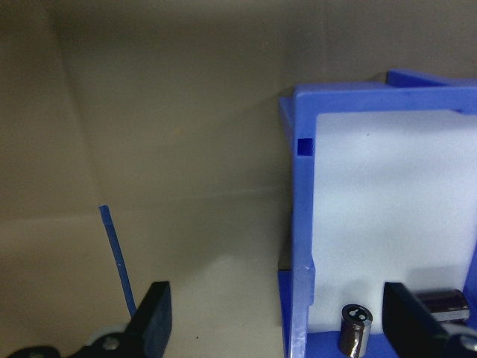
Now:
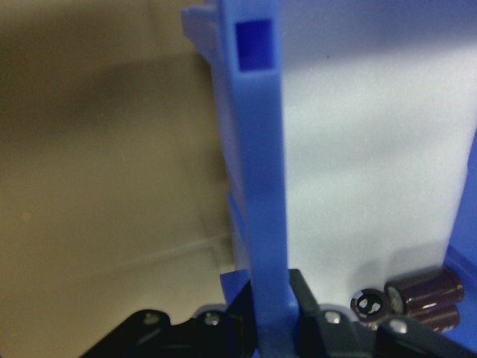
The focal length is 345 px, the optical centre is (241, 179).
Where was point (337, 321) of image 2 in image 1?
on the gripper
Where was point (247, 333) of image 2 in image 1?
on the gripper
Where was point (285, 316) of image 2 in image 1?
moved
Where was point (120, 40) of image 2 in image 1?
out of view
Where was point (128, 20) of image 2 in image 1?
out of view
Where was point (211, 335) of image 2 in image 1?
on the gripper
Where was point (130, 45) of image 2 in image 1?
out of view
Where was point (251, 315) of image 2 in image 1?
on the gripper
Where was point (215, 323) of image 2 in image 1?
on the gripper
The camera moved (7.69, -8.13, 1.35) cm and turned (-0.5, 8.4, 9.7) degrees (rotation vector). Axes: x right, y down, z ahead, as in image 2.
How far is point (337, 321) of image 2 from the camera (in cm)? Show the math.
Same point in image 1: it moves with the camera, so can't triangulate
Depth by eye ≈ 10.8 cm
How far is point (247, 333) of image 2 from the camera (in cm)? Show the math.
Same point in image 1: it moves with the camera, so can't triangulate
Depth by eye ≈ 11.3 cm
